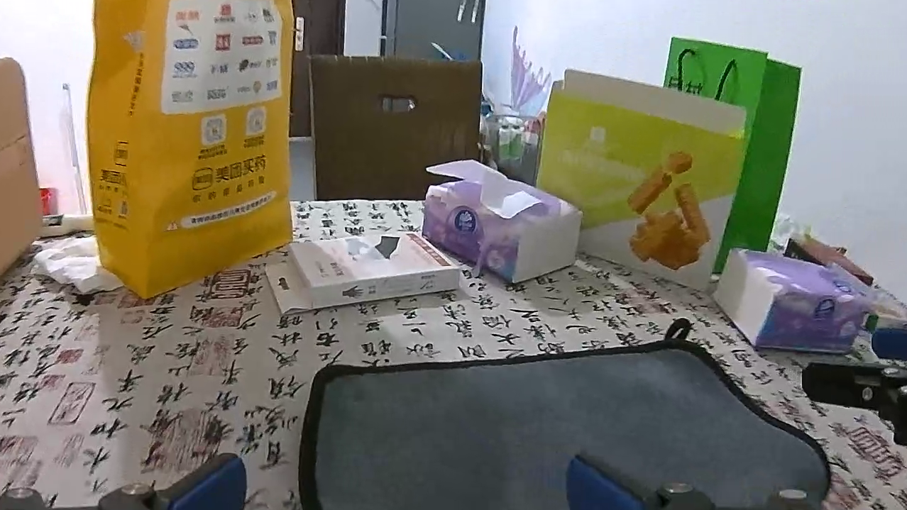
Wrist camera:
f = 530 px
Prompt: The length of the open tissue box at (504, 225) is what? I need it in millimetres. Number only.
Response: 162

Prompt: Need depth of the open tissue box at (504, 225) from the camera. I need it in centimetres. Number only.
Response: 45.6

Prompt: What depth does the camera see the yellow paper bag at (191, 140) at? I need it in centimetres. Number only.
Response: 36.6

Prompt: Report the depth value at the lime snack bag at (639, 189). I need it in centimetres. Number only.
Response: 48.4

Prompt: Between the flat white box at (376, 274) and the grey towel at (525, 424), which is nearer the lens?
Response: grey towel

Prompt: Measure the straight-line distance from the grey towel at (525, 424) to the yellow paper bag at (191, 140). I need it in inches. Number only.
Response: 12.4

